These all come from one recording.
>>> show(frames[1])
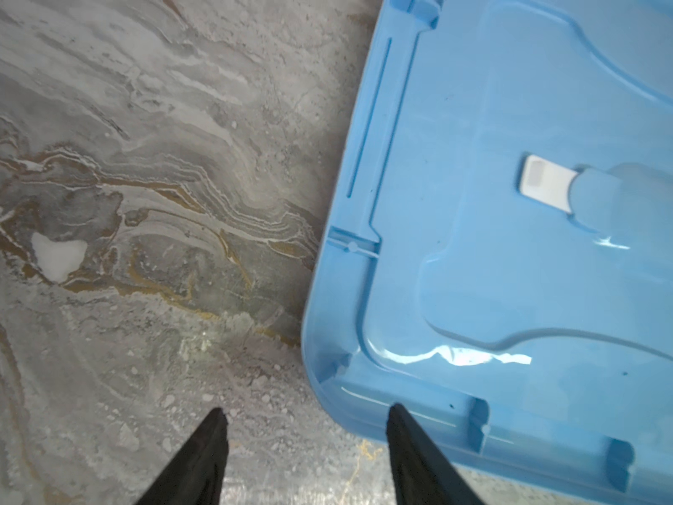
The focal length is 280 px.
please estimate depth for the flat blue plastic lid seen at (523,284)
5.6 in

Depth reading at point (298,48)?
5.2 in

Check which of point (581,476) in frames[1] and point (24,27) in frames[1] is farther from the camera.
Point (581,476) in frames[1]

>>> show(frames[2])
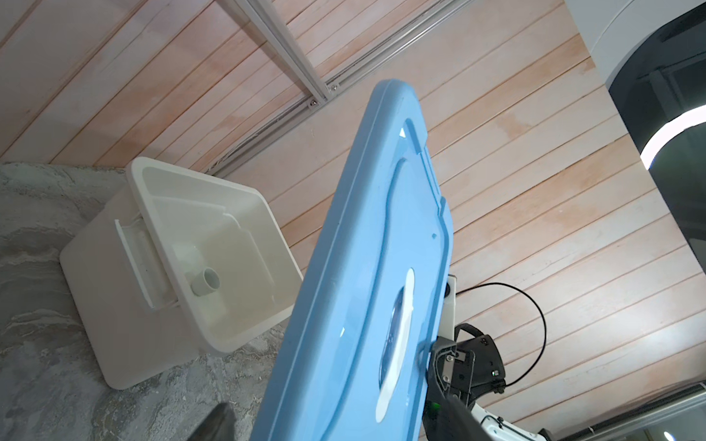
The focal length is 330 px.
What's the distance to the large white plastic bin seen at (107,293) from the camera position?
14.1 in

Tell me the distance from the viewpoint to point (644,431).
31.5 in

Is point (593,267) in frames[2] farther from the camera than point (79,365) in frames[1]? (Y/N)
Y

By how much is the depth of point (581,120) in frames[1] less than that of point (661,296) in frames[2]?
24.9 in

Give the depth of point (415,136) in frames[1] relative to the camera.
5.3 in

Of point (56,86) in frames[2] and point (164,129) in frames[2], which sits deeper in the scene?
Point (164,129) in frames[2]

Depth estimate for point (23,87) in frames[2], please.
13.2 in

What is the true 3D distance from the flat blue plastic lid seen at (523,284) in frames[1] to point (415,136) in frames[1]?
3.2 in

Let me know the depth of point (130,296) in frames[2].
13.7 in

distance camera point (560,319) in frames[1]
5.8 in

